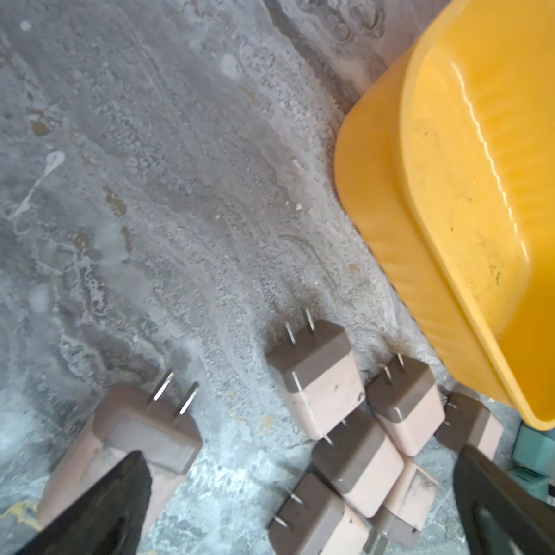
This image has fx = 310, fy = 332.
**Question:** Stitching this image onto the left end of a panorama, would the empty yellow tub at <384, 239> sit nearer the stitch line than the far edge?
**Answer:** yes

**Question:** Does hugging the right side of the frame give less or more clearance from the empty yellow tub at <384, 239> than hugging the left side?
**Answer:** less

